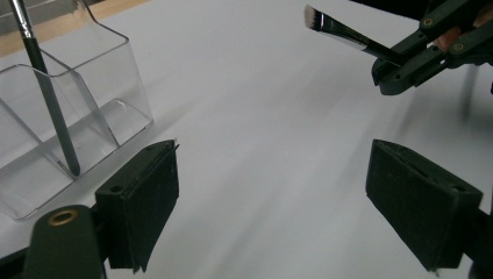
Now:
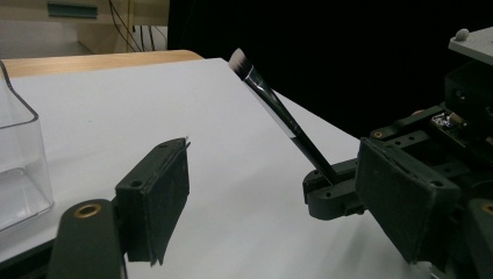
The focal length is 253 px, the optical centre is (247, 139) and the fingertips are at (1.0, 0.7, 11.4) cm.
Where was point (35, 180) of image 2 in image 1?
[133, 105]
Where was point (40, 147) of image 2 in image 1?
[134, 69]
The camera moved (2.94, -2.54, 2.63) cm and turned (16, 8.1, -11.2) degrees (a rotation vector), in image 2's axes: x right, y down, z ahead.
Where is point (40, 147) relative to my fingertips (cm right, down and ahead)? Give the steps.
In image 1: (134, 69)
Lens distortion: small
Corrected for the turn = (134, 69) rotated by (-16, -8.1, 11.2) degrees = (105, 114)
Disparity in x = 105 - 40 = 65 px
Pixels from centre = 105 - 247 = -142 px
Depth = (focal length * move right - pixels from centre * move ahead) / disparity = (253 * 2.94 - (-142) * 2.63) / 65 = (743.82 - (-373.46)) / 65 = 1117.28 / 65 = 17.2 cm
Right of the camera = (x - centre x) * depth / focal length = (40 - 247) * 17.2 / 253 = -14.1 cm
Down from the camera = (y - centre y) * depth / focal length = (147 - 139) * 17.2 / 253 = 0.5 cm
Offset = (right, down, depth) - fingertips = (-14.1, 0.5, 17.2) - (1.0, 0.7, 11.4) = (-15.1, -0.2, 5.8) cm
Would the fingertips close on that exact spot? no
